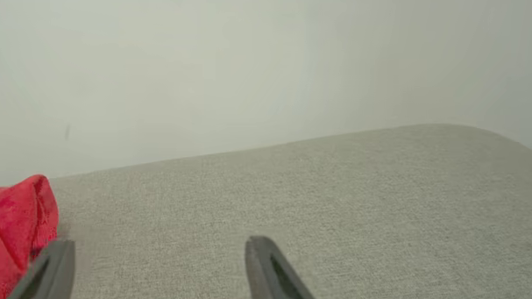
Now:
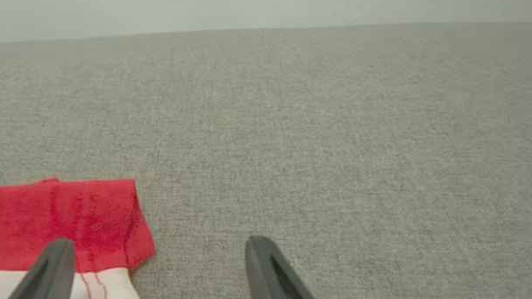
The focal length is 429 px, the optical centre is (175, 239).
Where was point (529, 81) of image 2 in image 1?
[396, 180]
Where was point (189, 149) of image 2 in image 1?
[145, 264]
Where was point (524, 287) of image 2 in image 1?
out of view
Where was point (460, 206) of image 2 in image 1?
[342, 284]
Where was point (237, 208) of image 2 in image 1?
out of view
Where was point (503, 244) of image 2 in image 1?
out of view
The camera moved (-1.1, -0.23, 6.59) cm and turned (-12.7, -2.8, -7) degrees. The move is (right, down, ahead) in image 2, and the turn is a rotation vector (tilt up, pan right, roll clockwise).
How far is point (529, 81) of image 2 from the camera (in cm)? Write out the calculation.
Match in image 1: (396, 180)
Lens distortion: too large to triangulate
Estimated depth ≈ 25.2 cm
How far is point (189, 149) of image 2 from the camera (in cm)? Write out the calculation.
Match in image 1: (145, 264)
Lens distortion: small
Without the rotation = (145, 264) rotated by (12.7, 2.8, 7) degrees = (169, 166)
Disparity in x = 169 − 189 = -20 px
Pixels from centre = 169 − 175 = -6 px
Depth = (focal length × move right − pixels from centre × move ahead) / disparity = (429 × (-1.1) − (-6) × 6.59) / (-20) = (-471.9 − (-39.54)) / (-20) = -432.36 / (-20) = 21.6 cm
